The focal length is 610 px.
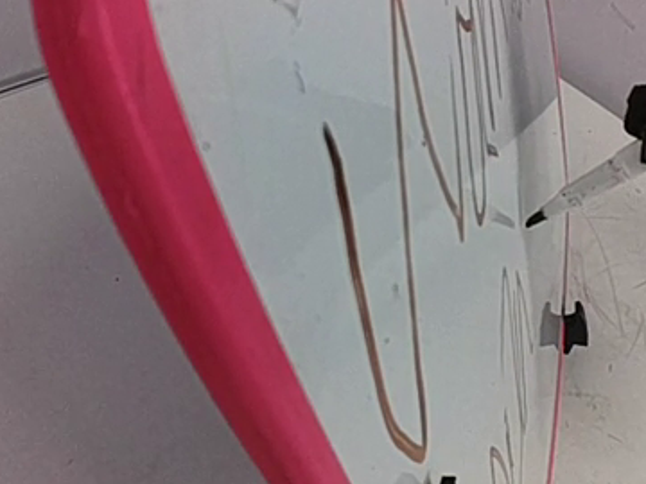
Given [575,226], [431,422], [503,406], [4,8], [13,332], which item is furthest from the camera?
[575,226]

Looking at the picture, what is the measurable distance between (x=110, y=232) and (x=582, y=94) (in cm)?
60.8

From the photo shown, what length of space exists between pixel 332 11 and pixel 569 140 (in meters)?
0.601

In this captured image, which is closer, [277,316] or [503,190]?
[277,316]

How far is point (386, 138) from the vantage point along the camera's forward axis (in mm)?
83

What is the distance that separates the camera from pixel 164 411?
283 millimetres

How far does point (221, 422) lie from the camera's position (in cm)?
28.7

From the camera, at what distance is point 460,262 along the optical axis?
0.118 metres

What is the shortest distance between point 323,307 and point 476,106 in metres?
0.091

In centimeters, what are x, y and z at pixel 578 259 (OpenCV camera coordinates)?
(20.4, 1.5, 46.0)

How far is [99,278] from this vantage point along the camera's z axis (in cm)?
32.5

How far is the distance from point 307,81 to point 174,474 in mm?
244

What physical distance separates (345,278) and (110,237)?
308mm

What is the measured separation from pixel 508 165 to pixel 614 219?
0.405 m

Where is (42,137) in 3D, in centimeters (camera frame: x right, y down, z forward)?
(-19.4, -6.9, 38.6)

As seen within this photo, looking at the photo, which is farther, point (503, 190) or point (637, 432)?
point (637, 432)

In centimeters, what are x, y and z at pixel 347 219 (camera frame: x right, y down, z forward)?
(0.3, -0.3, 7.0)

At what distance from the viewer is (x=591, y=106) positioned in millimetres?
693

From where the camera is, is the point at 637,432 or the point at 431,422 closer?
the point at 431,422

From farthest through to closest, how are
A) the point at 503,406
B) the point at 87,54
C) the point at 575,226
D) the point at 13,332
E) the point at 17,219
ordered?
the point at 575,226 → the point at 17,219 → the point at 13,332 → the point at 503,406 → the point at 87,54

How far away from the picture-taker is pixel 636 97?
16.4 centimetres

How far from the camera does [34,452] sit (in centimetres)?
24.7

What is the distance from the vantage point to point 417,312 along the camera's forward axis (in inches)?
3.65
